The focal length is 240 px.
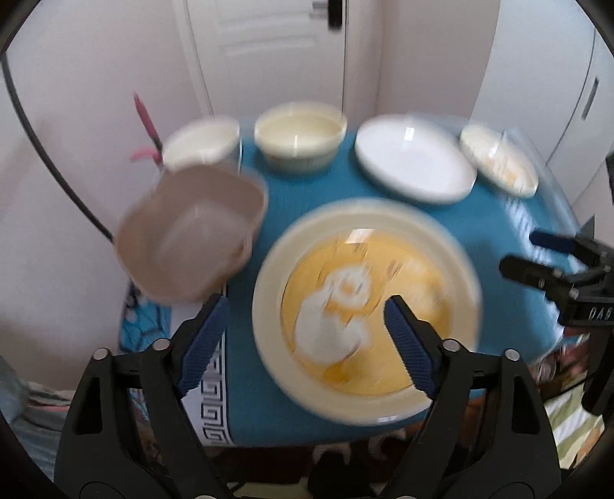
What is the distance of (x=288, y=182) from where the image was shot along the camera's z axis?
12.67 inches

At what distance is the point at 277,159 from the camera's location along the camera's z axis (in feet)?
0.939

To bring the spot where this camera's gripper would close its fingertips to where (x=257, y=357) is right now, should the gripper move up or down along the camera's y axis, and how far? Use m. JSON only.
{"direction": "down", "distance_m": 0.075}

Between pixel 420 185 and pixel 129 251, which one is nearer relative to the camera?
pixel 129 251

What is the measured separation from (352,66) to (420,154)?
92.0 centimetres

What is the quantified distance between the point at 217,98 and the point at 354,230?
3.879 ft

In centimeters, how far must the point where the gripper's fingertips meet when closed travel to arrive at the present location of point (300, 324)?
8.0

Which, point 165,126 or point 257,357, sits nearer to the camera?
point 257,357

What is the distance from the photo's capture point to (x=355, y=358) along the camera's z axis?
0.183m

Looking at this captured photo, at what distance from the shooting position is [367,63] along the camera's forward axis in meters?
0.877

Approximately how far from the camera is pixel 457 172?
297mm

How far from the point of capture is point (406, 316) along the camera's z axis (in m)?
0.086

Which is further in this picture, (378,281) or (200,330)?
(378,281)

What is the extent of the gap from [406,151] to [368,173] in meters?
0.087

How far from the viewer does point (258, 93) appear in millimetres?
1012

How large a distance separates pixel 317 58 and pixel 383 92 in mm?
370

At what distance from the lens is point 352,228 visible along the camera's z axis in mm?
241

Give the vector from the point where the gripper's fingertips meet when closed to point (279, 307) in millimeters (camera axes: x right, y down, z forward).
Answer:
(-26, 25, 75)

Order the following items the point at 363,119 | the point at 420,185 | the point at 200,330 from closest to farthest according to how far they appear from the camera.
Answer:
1. the point at 200,330
2. the point at 420,185
3. the point at 363,119

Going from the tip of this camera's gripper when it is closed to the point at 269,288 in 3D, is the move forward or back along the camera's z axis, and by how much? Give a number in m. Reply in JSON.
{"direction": "forward", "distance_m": 0.080}

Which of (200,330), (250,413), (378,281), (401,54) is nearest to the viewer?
(200,330)

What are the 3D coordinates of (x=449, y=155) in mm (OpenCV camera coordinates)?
(232, -141, 314)

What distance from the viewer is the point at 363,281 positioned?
221 millimetres

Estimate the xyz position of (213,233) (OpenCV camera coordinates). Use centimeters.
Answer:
(-11.4, -1.0, 26.8)

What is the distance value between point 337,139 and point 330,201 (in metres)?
0.082

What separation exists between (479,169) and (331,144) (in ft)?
0.850

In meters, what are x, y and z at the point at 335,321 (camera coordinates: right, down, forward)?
(0.025, 0.072, 0.201)
